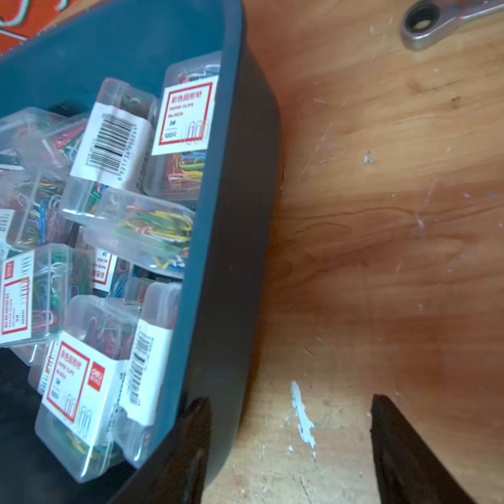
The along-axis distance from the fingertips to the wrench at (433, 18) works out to 12.0 cm.
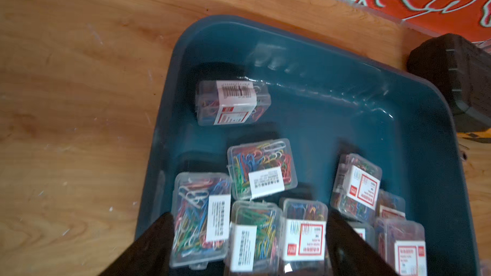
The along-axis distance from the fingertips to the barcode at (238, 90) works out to 10.2 cm.
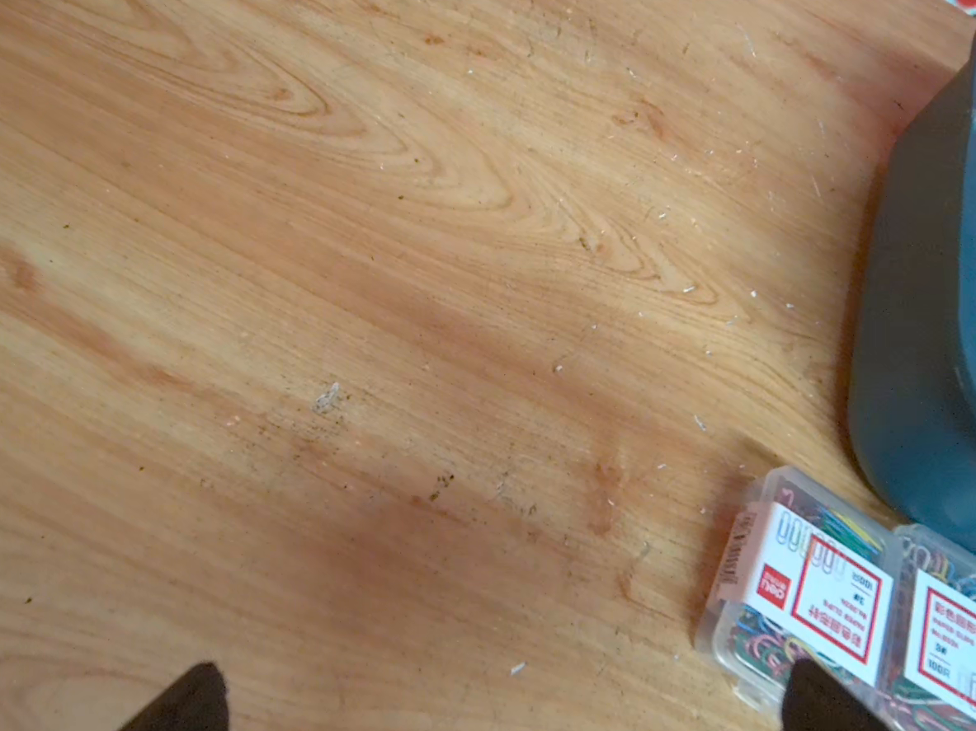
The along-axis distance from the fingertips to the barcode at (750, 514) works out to 9.1 cm.
